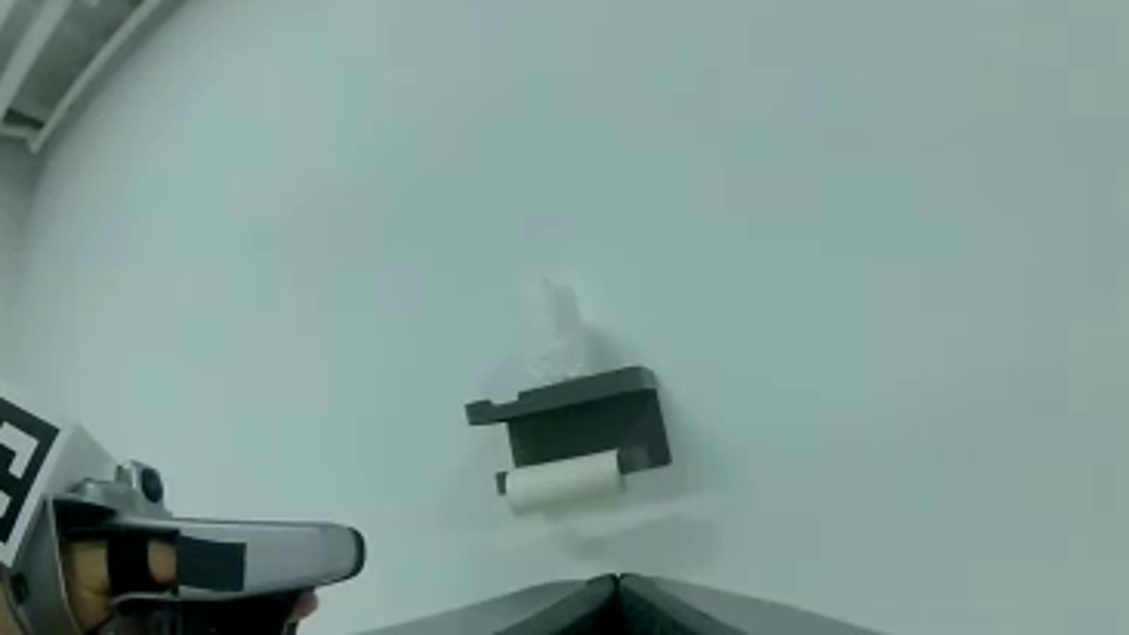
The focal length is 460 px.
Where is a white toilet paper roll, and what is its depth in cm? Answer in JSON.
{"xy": [566, 482], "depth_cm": 38.7}
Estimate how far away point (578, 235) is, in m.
0.511
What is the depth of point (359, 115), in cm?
60.1
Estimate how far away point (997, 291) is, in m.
0.414
